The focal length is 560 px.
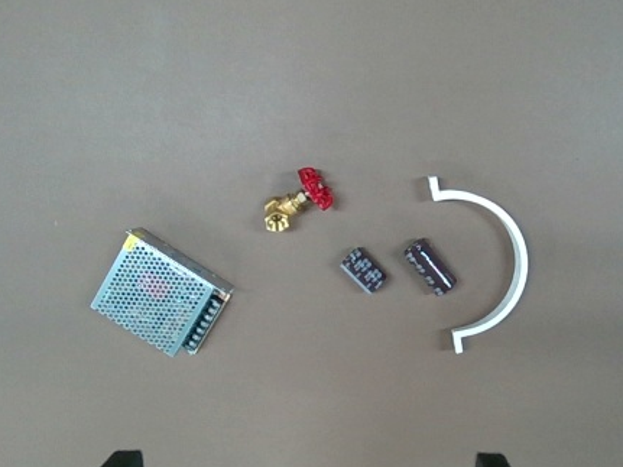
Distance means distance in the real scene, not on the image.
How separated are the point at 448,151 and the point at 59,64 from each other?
44.0 centimetres

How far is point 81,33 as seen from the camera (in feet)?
2.103

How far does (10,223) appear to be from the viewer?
67.5cm

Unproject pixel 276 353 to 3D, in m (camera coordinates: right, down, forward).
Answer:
(-0.041, 0.142, 0.659)

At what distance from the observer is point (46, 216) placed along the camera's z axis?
670 millimetres

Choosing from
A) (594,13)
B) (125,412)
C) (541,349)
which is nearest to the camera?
(594,13)

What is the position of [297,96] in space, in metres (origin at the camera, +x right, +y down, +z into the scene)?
(-0.015, -0.149, 0.623)

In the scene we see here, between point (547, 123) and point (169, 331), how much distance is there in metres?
0.477

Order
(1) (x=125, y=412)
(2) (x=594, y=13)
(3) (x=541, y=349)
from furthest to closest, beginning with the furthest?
(1) (x=125, y=412) → (3) (x=541, y=349) → (2) (x=594, y=13)

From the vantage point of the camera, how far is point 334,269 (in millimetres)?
640

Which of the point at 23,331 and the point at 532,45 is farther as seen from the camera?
the point at 23,331

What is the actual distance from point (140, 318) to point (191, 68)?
284 mm

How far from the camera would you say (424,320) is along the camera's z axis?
0.635m

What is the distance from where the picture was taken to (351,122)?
620mm

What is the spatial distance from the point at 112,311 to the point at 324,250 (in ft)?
0.821

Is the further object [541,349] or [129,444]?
[129,444]

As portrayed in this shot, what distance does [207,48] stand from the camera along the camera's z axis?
2.059ft

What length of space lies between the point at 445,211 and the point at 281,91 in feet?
0.733

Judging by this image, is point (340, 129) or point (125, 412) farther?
point (125, 412)

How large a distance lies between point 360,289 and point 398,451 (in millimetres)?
206

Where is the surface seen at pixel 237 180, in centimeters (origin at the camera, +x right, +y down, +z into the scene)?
(-8.2, -5.9, 64.1)

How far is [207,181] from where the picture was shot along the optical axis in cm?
64.4

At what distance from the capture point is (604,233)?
0.602 metres
